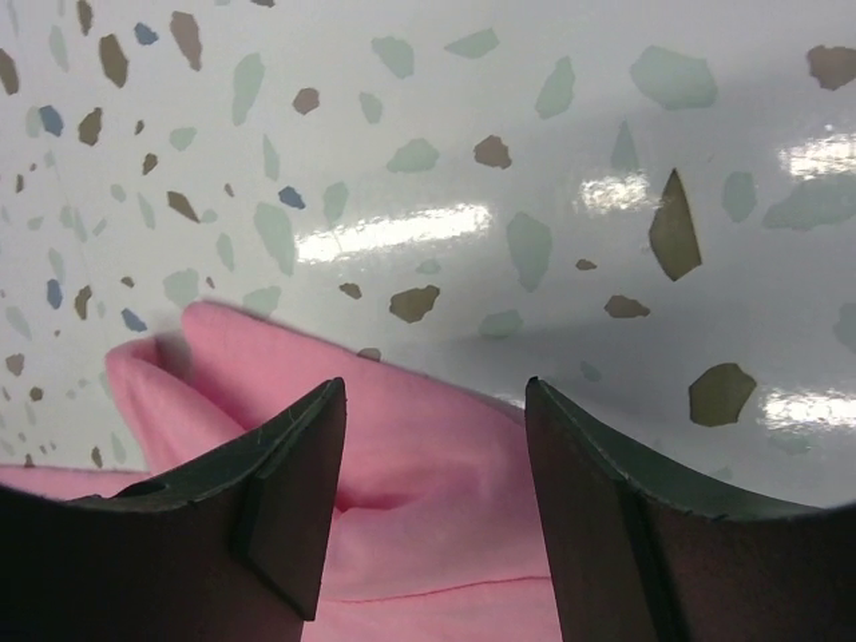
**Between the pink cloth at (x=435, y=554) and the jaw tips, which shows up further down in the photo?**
the pink cloth at (x=435, y=554)

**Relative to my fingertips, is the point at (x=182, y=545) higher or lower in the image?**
lower

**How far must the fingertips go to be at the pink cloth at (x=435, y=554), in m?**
0.062m

